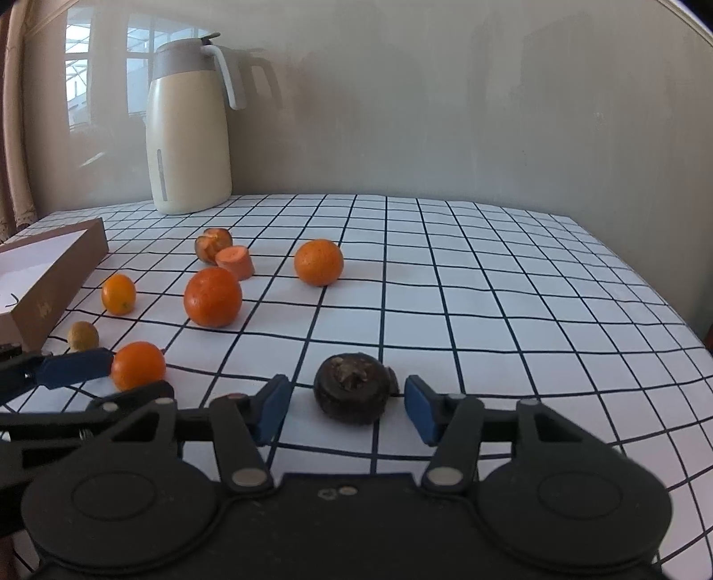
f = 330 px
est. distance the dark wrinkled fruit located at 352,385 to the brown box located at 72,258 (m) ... 0.317
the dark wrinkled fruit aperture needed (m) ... 0.034
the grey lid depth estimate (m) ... 0.325
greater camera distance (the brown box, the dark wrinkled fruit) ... brown box
